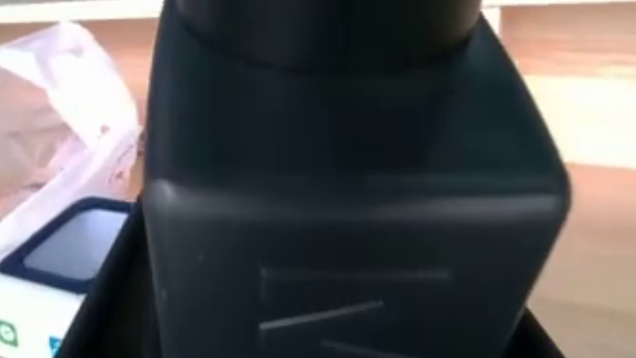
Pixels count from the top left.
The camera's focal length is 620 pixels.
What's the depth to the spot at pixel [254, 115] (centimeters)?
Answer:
Depth: 5.8 cm.
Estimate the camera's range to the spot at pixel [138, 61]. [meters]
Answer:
I'd estimate 0.757 m.
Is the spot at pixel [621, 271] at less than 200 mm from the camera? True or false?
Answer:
false
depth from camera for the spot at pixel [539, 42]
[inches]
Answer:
It's 22.2 in away.
